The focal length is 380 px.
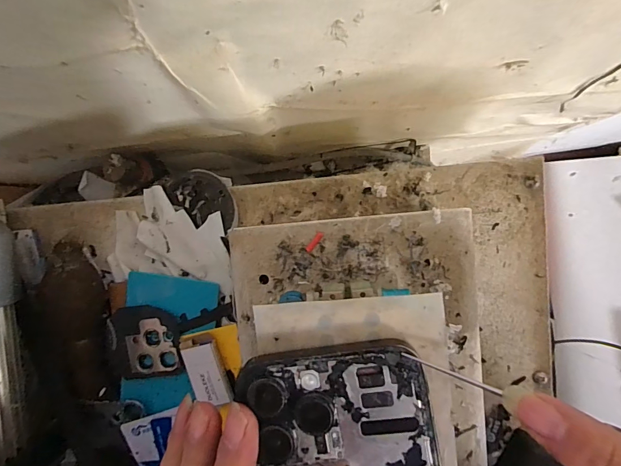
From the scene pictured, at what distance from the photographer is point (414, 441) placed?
151 millimetres

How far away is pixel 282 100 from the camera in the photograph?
0.288 meters

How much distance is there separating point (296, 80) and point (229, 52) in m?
0.058

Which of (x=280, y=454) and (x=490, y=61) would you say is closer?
(x=280, y=454)

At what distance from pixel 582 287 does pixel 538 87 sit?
57.0cm

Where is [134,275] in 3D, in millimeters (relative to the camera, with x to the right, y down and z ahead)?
(-138, 34, 293)

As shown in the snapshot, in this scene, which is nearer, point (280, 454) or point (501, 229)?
point (280, 454)

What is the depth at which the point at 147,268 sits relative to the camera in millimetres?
298

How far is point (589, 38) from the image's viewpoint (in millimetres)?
226

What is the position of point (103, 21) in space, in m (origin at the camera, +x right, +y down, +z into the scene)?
(-0.091, -0.093, 0.165)

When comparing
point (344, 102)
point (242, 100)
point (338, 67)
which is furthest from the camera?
point (344, 102)

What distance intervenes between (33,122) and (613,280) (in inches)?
34.11

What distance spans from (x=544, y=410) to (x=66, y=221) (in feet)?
1.110

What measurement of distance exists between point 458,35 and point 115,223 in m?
0.275

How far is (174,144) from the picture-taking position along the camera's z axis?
367 mm

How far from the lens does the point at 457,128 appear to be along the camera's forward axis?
0.425 metres

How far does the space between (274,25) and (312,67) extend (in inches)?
2.09

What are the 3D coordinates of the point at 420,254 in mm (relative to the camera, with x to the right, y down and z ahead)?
(59, 12, 208)

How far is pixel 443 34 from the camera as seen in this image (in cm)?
20.7

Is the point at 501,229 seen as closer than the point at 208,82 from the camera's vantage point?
No

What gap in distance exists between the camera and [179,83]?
0.771ft

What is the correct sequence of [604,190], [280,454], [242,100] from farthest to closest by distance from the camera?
[604,190], [242,100], [280,454]

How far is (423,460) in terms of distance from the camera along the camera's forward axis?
0.151m
